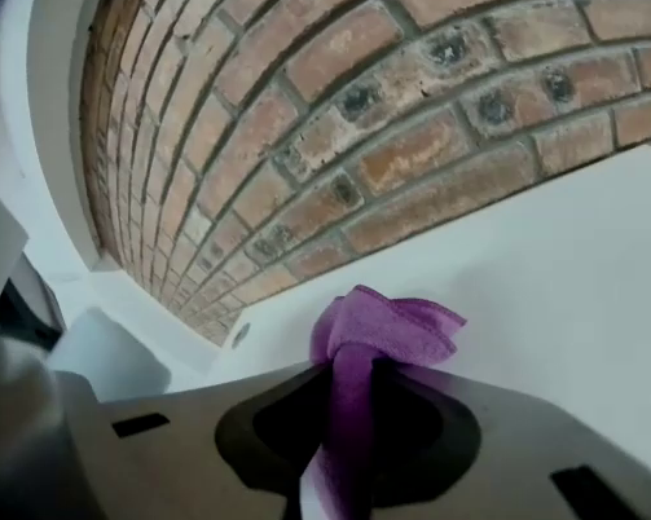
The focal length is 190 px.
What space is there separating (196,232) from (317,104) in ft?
1.111

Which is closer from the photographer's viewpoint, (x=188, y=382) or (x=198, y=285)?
(x=198, y=285)

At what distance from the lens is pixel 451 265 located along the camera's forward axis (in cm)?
16.4

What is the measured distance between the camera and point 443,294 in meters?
0.154

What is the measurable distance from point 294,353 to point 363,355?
0.193 meters

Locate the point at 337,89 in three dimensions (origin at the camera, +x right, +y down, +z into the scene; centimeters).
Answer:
(0.7, -16.0, 15.1)

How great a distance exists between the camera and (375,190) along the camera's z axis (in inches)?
8.08

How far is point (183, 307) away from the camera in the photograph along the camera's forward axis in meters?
0.777

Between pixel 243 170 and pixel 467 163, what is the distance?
0.263m

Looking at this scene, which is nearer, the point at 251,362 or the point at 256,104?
the point at 256,104

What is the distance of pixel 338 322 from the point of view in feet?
0.348

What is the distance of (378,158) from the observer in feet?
0.596

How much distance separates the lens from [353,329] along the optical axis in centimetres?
9.8

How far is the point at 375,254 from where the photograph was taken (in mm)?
258

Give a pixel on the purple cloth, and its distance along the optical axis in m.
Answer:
(377, 330), 0.094 m

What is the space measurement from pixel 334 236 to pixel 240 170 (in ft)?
0.514

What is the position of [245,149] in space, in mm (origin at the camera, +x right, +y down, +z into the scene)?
(-102, -137, 221)

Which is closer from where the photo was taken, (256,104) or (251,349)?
(256,104)
